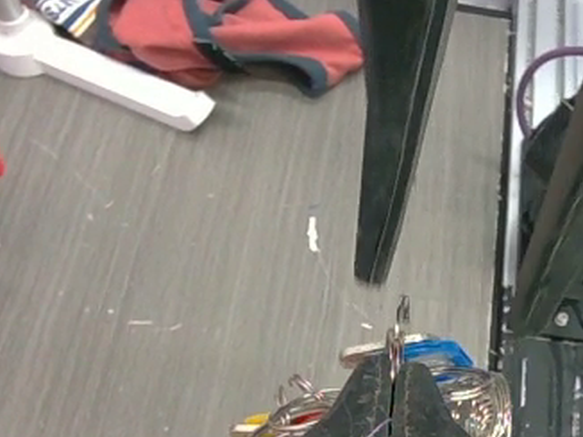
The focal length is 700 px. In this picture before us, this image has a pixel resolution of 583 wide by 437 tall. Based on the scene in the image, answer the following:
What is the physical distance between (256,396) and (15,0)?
385mm

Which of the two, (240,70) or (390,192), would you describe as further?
(240,70)

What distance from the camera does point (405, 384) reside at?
0.121 m

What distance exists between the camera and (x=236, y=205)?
59.4cm

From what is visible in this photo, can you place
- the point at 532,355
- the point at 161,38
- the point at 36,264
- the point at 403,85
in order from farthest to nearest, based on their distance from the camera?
the point at 161,38, the point at 36,264, the point at 532,355, the point at 403,85

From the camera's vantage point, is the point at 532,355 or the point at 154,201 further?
the point at 154,201

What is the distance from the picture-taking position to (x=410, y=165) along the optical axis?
123mm

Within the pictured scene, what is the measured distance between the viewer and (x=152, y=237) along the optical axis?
58.0 centimetres

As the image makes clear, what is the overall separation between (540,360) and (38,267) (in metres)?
0.394

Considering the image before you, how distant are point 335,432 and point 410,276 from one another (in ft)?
1.526

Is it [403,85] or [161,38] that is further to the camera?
[161,38]

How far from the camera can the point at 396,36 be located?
0.111m

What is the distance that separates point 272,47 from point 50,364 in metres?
0.316

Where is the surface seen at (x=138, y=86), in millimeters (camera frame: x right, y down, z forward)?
(-127, -109, 633)

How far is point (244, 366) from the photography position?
521mm

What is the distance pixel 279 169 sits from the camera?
0.611 metres

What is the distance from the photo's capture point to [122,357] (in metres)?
0.528

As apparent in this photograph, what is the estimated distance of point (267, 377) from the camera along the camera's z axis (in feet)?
1.692

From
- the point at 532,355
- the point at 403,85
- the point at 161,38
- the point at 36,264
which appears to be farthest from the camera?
the point at 161,38

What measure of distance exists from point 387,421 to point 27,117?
603 mm

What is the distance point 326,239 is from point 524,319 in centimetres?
44.1

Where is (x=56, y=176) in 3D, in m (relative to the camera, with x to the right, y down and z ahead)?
(-0.190, -0.032, 0.613)

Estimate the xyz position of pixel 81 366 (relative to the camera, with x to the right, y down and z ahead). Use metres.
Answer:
(-0.151, 0.108, 0.526)
